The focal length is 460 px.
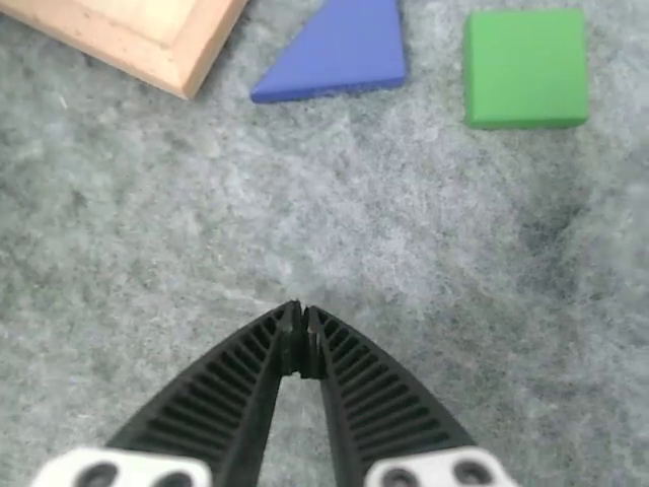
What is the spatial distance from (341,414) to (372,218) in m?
0.069

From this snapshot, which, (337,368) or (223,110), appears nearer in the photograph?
(337,368)

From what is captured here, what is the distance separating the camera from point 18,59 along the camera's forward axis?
14.5 cm

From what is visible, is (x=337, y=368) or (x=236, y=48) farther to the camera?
(x=236, y=48)

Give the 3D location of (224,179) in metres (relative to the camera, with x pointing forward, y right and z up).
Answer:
(0.143, -0.029, 0.018)

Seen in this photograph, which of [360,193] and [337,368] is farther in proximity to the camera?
[360,193]

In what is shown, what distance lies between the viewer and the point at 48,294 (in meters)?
0.137

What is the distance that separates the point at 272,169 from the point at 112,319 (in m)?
0.065

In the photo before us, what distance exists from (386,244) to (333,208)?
20 millimetres

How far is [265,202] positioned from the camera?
142 mm

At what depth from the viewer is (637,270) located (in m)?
0.143

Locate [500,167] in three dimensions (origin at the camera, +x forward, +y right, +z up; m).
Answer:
(0.146, 0.057, 0.022)

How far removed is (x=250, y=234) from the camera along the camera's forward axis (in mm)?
141

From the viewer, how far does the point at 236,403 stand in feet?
0.297

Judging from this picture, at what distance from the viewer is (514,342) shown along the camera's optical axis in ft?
0.459

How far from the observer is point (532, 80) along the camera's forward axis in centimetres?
14.3

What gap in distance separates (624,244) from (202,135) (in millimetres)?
136

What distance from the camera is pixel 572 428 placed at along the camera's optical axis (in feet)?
0.451

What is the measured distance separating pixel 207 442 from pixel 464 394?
86mm

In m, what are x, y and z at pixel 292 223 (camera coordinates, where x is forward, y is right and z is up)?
(0.142, -0.008, 0.004)

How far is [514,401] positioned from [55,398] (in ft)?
0.442
